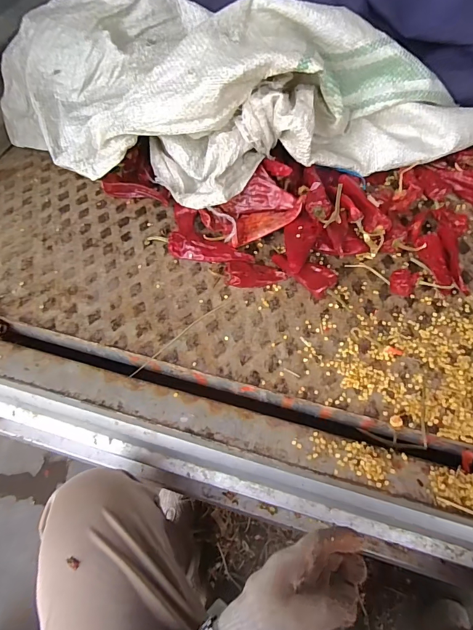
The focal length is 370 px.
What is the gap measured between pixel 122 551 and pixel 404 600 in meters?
0.62

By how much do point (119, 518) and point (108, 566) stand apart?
4.2cm

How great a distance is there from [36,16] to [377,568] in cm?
102.4

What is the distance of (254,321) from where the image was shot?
14.25 inches

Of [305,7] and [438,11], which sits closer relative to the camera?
[305,7]

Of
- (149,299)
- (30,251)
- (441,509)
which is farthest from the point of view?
(30,251)

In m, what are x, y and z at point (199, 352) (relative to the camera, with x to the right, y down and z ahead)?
(-0.035, 0.036, 0.345)

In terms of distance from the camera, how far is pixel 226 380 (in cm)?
33.4

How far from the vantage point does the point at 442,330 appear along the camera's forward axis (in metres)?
0.35

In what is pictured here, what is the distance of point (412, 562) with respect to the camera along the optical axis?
489 millimetres

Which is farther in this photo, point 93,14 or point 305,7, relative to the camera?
point 93,14

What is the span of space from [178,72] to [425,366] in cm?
35.2

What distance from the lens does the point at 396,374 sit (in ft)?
1.09

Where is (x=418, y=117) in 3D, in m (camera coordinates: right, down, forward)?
(0.208, -0.225, 0.418)

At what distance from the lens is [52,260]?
0.41m

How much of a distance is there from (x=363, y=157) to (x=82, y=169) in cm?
32.7

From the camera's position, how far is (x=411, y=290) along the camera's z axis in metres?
0.36

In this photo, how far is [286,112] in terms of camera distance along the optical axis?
14.07 inches

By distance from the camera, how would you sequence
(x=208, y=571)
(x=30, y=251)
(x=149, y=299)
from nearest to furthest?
1. (x=149, y=299)
2. (x=30, y=251)
3. (x=208, y=571)

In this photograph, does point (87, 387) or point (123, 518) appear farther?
point (123, 518)

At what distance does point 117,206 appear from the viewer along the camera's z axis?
45.0cm

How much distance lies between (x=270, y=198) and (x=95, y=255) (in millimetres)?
206

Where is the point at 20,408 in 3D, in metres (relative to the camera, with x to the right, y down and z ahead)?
(-0.313, 0.136, 0.531)
